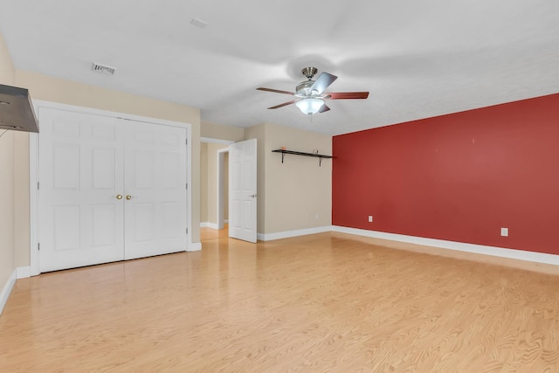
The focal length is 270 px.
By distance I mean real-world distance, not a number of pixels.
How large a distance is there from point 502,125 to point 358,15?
12.4 ft

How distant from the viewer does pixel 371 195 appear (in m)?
6.12

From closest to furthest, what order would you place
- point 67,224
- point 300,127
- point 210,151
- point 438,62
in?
point 438,62, point 67,224, point 300,127, point 210,151

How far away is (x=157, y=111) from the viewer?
4230mm

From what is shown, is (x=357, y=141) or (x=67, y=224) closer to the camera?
(x=67, y=224)

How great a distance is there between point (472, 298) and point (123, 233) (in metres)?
4.46

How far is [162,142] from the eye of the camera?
4293 millimetres

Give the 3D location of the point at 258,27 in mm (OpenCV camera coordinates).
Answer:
(-184, -1367, 2301)

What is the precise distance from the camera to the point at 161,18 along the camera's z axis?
86.3 inches

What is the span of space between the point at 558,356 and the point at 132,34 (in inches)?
161

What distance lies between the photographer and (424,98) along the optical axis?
410 centimetres

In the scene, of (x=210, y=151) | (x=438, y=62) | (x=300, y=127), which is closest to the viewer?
(x=438, y=62)

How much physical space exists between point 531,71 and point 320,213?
4.52 metres

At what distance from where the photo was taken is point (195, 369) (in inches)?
64.3

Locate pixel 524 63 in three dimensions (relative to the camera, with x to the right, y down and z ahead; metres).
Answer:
(2.70, -1.36, 2.95)

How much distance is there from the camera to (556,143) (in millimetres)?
3918

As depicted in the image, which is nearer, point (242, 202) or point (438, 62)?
point (438, 62)

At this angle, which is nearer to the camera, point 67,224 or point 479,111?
point 67,224

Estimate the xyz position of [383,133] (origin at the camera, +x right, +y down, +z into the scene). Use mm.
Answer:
(2292, -1180, 5926)

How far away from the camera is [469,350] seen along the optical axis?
1835 mm

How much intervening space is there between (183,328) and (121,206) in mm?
2547

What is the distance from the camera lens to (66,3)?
6.64 ft

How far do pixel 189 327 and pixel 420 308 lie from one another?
204cm
